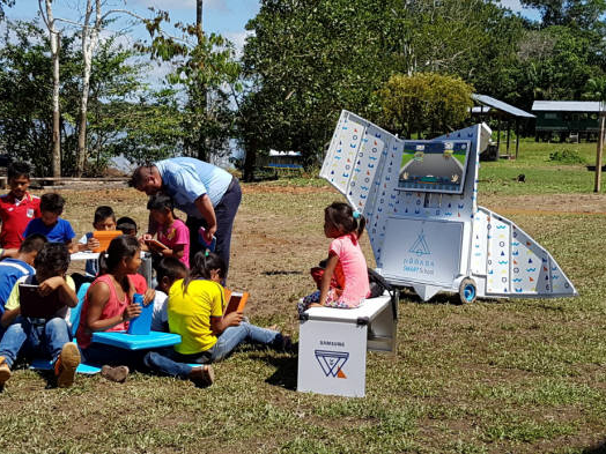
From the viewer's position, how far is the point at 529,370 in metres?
5.98

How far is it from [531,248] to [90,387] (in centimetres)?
493

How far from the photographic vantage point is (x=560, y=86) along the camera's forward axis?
62126mm

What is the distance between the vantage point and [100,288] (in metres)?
5.57

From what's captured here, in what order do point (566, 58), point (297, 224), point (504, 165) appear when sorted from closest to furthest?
1. point (297, 224)
2. point (504, 165)
3. point (566, 58)

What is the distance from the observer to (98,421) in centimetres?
484

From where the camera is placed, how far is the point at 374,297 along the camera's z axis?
626 cm

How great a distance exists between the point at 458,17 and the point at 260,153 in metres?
32.0

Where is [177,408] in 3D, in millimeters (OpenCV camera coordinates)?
(-796, 1153, 5056)

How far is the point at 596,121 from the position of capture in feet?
181

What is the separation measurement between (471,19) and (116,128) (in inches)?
1551

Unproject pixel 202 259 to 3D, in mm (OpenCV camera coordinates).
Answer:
(-728, 236, 5795)

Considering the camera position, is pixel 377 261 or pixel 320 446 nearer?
pixel 320 446

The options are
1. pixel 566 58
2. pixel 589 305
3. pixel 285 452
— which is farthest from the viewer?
pixel 566 58

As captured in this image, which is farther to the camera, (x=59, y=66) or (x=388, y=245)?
(x=59, y=66)

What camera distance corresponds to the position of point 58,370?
537 centimetres

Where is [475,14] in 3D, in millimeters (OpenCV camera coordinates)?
(12850, -15823, 58209)

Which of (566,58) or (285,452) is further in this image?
(566,58)

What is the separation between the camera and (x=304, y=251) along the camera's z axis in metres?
12.1

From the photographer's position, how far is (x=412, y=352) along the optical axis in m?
6.40

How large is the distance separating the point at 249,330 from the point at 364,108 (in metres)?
22.3

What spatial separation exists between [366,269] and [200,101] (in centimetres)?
2088

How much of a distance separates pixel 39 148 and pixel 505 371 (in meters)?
20.6
